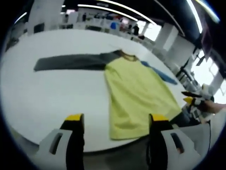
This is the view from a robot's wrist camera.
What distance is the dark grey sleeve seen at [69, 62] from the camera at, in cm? The depth is 24 centimetres.
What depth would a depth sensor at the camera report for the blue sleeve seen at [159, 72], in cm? 47 centimetres, roughly.
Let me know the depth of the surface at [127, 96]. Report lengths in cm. It's about 22 centimetres away.
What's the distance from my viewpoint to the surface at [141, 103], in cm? Somewhere near 22 centimetres.
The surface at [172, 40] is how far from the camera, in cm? The camera is 298 centimetres from the surface at [172, 40].
